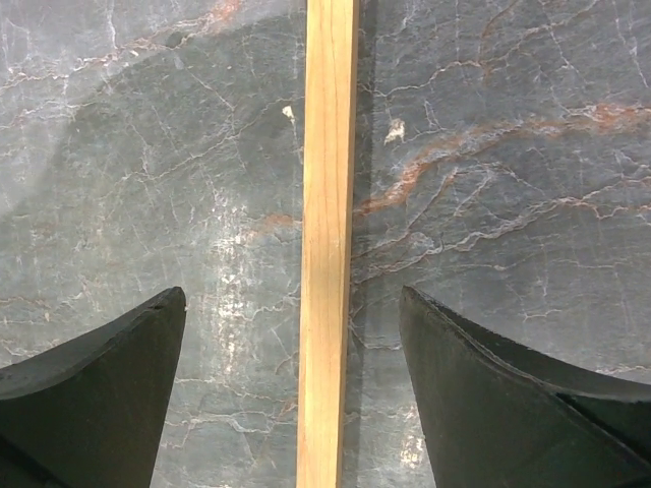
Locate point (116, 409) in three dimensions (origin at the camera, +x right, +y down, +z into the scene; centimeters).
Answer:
(-4.5, 3.6, 9.1)

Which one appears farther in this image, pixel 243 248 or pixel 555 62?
pixel 243 248

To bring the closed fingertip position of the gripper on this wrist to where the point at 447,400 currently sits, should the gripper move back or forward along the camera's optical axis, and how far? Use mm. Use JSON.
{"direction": "back", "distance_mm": 42}

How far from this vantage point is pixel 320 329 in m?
0.19

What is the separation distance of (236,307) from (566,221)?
0.478 feet

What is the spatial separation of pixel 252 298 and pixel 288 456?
8.0 cm

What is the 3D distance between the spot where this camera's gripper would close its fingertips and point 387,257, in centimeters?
5.9

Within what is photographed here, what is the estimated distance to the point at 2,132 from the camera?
0.23m

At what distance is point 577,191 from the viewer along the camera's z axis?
0.17 m

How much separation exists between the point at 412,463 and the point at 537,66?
173 mm

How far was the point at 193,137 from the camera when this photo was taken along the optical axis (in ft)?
0.68

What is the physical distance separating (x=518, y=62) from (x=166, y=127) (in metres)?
0.16

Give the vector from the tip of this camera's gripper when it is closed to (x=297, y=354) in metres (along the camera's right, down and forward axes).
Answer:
(-0.001, 0.034, 0.057)

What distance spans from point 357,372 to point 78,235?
6.40 inches

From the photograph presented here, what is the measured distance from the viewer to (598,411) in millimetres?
55

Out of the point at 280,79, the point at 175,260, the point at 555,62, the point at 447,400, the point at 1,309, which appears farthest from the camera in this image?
the point at 1,309

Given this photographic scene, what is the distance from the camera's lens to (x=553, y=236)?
177 mm

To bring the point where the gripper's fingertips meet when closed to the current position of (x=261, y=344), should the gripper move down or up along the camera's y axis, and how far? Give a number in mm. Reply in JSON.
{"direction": "down", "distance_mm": 31}

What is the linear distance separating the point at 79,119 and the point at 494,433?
233 millimetres

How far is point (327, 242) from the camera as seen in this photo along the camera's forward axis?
0.19m

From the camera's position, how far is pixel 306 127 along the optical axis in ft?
0.60

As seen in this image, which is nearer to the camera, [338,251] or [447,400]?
[447,400]

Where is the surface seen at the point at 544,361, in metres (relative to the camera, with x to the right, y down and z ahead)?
(0.042, 0.023, 0.088)

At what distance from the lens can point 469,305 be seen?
187 millimetres

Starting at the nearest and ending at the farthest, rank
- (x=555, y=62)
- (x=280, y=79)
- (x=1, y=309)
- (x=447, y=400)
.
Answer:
1. (x=447, y=400)
2. (x=555, y=62)
3. (x=280, y=79)
4. (x=1, y=309)

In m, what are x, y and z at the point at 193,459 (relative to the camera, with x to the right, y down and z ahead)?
(-0.070, 0.114, 0.226)

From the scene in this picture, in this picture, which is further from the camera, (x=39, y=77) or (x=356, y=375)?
(x=39, y=77)
